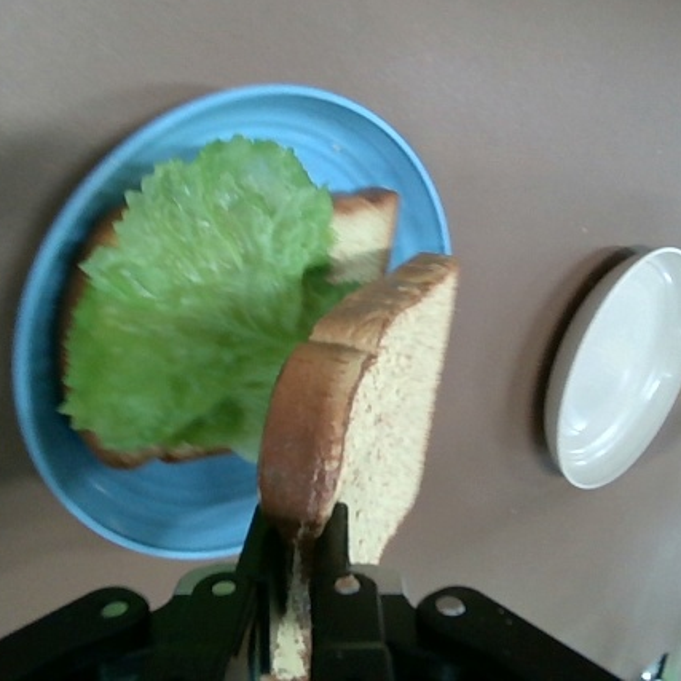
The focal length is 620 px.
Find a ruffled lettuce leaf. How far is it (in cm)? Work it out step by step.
Pixel: (192, 308)
Endpoints: (109, 453), (298, 162)
Size in pixels = sqrt((298 - 109)^2 + (453 - 162)^2) = 347 px
Real size: about 13.0 cm
Depth = focal length * real size / size in pixels = 620 * 13.0 / 347 = 23.2 cm
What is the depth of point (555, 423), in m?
0.440
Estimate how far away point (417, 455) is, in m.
0.228
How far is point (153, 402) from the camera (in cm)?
22.6
